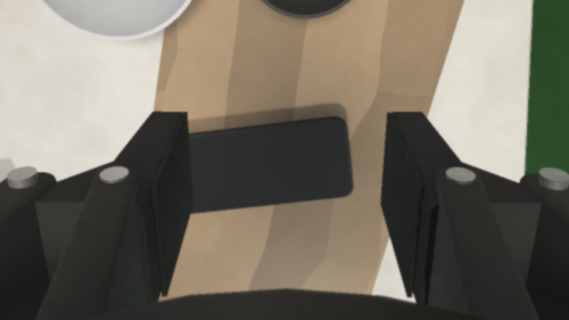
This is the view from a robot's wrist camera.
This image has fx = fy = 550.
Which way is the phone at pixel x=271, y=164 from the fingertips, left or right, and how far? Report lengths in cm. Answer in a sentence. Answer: The left/right gap between the gripper fingers and the phone at pixel x=271, y=164 measures 1.3 cm left.
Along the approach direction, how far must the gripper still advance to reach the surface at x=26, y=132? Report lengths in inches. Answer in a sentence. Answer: In the pointing direction, the distance still to close between the jaws and the surface at x=26, y=132 is 12.8 in.
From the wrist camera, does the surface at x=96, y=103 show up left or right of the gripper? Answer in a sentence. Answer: The side of the gripper that the surface at x=96, y=103 is on is the left.
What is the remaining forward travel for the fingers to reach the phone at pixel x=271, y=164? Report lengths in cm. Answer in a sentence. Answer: The phone at pixel x=271, y=164 lies ahead of the gripper tips, along the gripper axis, by 31.2 cm.
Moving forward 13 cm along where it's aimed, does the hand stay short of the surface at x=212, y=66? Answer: Yes.
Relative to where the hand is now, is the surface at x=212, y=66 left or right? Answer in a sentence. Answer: Relative to the gripper, the surface at x=212, y=66 is on the left.
